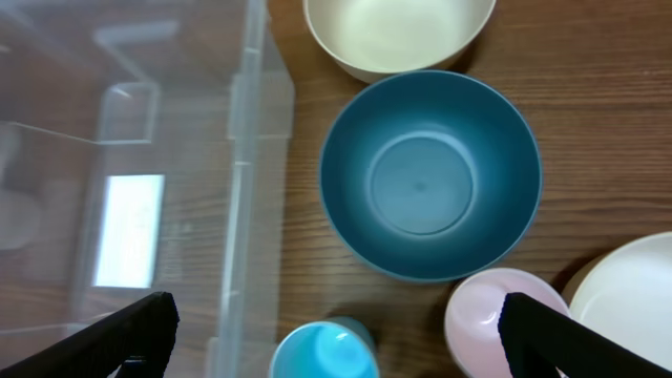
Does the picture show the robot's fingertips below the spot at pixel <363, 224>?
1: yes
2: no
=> 1: yes
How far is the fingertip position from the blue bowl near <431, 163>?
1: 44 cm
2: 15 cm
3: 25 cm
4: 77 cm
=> 3: 25 cm
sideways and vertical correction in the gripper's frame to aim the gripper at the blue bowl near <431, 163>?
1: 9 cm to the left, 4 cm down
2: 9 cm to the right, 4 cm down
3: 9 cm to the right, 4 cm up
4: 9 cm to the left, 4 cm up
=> 2: 9 cm to the right, 4 cm down
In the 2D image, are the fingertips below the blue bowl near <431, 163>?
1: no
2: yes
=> 2: yes
